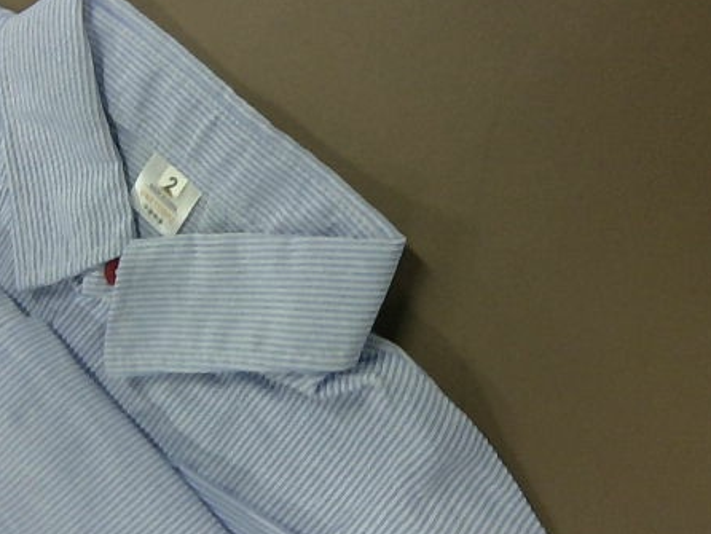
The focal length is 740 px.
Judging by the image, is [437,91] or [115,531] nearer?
[437,91]

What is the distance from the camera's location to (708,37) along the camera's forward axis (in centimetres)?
22.5

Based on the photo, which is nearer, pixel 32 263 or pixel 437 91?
pixel 437 91

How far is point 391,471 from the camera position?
25.1cm

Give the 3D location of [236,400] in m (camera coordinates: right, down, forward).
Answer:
(-0.043, 0.049, 0.270)

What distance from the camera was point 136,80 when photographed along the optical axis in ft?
0.887

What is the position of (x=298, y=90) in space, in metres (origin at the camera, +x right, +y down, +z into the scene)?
(-0.020, -0.063, 0.259)

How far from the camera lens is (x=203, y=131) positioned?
0.871 feet

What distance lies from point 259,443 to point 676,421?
0.138m

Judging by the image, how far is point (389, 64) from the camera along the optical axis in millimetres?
250

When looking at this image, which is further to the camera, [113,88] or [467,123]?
[113,88]

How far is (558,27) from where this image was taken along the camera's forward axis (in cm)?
23.6

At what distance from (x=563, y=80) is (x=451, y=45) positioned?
3.8cm

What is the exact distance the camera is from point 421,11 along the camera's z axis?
0.806 feet

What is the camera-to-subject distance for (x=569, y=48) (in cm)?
23.5

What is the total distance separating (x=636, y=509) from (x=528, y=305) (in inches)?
2.81

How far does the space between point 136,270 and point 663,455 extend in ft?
0.625

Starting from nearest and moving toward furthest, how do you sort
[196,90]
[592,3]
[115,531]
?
1. [592,3]
2. [196,90]
3. [115,531]

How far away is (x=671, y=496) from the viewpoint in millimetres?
241

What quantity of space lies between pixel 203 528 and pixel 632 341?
16.3 centimetres

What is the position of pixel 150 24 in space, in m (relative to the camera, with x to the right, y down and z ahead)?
(-0.077, -0.091, 0.268)

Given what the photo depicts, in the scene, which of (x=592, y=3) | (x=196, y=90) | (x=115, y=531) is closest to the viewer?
(x=592, y=3)

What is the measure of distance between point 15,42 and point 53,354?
125mm
